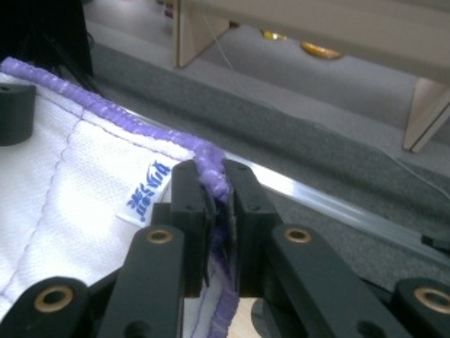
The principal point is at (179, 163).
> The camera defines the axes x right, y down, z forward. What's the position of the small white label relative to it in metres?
(-0.011, 0.010, 0.099)
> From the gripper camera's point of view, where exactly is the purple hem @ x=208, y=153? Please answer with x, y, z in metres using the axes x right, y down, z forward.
(0.009, -0.003, 0.100)
